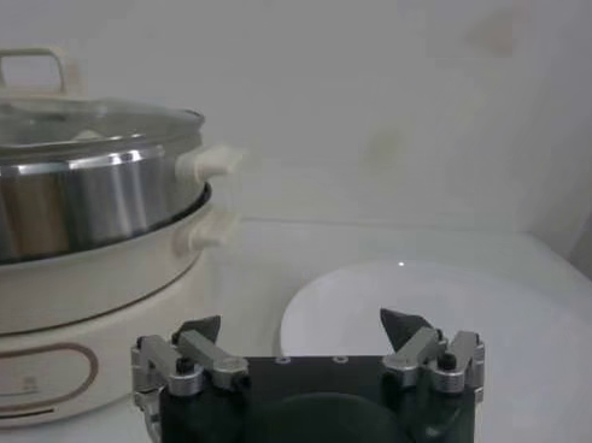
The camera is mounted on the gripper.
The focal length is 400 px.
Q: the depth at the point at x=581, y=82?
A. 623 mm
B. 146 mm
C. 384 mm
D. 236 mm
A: A
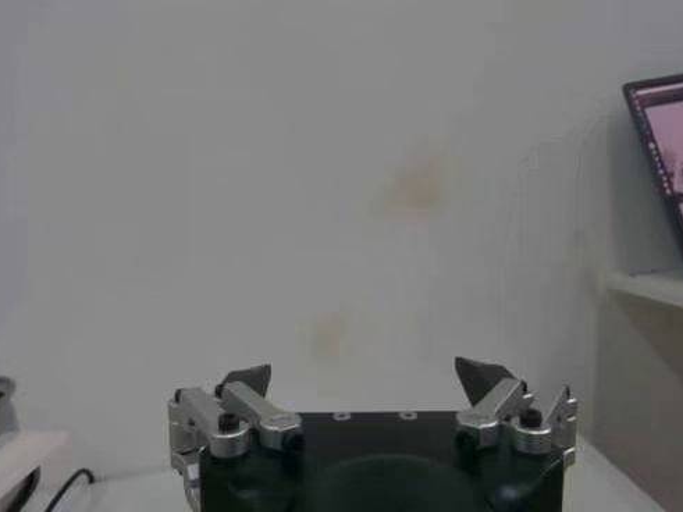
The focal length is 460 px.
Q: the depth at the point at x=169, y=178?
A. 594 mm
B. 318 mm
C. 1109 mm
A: A
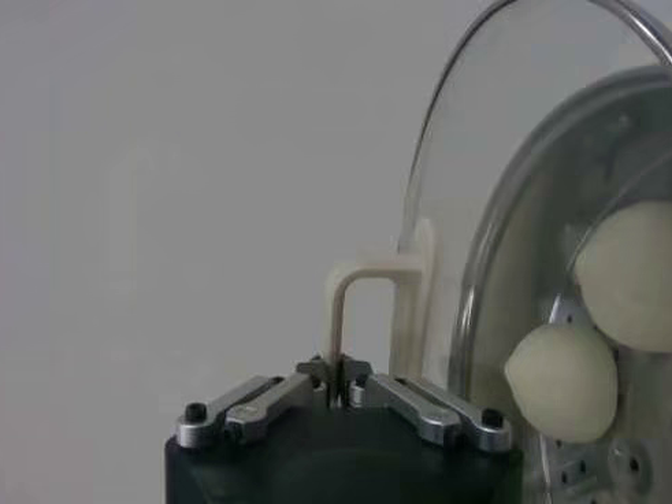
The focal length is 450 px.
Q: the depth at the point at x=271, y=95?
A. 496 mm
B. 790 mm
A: A
